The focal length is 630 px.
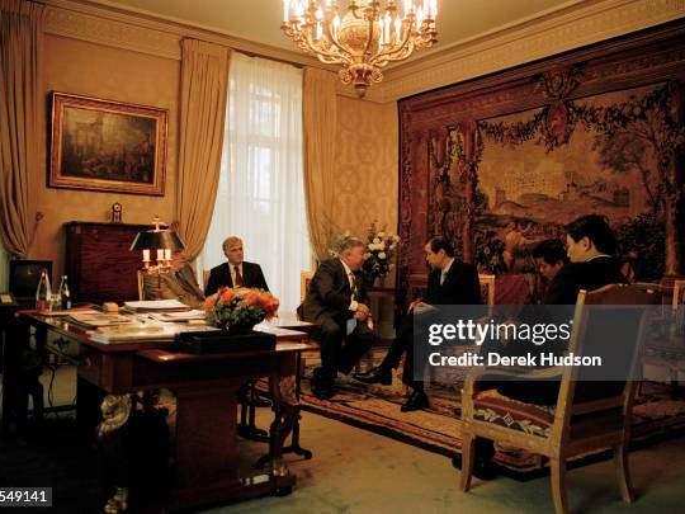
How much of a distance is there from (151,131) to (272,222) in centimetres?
201

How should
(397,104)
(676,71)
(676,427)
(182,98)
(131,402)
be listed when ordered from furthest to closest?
(397,104)
(182,98)
(676,71)
(676,427)
(131,402)

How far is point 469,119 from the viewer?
336 inches

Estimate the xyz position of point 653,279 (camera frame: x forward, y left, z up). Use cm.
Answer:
(645, -319, -23)

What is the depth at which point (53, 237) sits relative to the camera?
723cm

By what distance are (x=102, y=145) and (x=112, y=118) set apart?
0.34 meters

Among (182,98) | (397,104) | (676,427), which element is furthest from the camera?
(397,104)

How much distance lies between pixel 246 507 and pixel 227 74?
635 cm

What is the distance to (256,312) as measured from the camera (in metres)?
3.14

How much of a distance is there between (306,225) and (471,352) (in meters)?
3.77

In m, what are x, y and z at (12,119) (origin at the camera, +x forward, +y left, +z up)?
(6.80, 3.56, 1.48)

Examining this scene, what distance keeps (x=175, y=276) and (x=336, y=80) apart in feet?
14.1

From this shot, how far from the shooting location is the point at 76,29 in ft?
24.0

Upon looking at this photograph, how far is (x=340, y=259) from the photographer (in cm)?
621

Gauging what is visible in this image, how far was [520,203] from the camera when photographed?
7.82 meters

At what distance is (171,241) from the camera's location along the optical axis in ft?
16.5

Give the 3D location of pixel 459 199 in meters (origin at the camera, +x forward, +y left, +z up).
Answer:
(8.66, -1.61, 0.78)

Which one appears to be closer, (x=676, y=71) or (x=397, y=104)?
(x=676, y=71)

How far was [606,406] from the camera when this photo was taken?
3.21 m

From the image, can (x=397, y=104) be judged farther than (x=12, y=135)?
Yes

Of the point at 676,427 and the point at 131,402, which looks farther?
the point at 676,427

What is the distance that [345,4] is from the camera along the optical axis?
22.9 ft

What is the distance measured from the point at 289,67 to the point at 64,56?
2.97 metres
